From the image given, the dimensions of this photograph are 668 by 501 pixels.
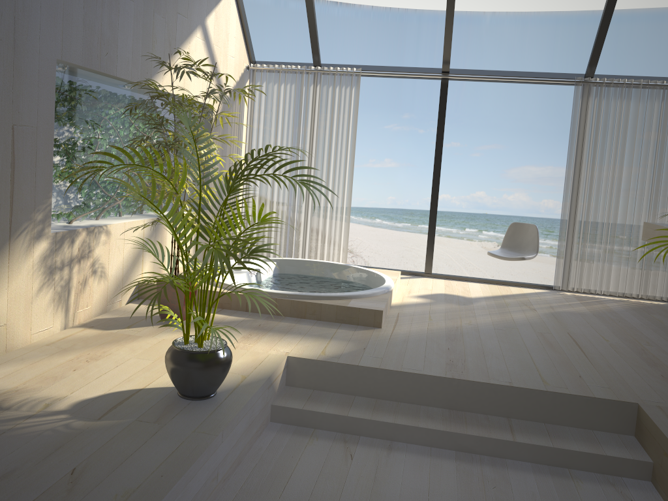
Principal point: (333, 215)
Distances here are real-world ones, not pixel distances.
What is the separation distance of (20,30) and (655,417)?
363 cm

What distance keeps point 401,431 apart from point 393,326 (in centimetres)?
120

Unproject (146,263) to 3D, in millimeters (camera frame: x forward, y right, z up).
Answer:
(4367, -1418, -358)

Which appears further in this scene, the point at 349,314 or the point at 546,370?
the point at 349,314

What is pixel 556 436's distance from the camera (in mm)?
2858

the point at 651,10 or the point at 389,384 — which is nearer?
the point at 389,384

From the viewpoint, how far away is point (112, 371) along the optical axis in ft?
9.28

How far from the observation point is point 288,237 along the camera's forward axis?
6.19 m

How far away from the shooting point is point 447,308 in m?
4.68

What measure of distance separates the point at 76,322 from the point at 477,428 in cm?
244

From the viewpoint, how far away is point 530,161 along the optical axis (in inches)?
608

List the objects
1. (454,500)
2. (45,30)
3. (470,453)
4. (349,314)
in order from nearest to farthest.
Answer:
(454,500), (470,453), (45,30), (349,314)

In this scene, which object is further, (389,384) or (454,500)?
(389,384)

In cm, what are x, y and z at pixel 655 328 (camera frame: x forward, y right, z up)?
(452, 252, -88)

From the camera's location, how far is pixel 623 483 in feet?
8.63

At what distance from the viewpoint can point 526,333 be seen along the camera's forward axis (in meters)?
4.11

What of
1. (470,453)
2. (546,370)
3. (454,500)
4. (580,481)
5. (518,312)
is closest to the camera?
(454,500)

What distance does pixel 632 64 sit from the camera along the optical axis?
14.4 m

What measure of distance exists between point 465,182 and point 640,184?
10.4m

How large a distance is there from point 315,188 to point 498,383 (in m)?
1.48

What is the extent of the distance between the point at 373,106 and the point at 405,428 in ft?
45.2

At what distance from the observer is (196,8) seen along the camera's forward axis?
4.82m

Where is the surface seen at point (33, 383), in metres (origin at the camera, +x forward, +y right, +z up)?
(2.61, -1.36, -0.76)
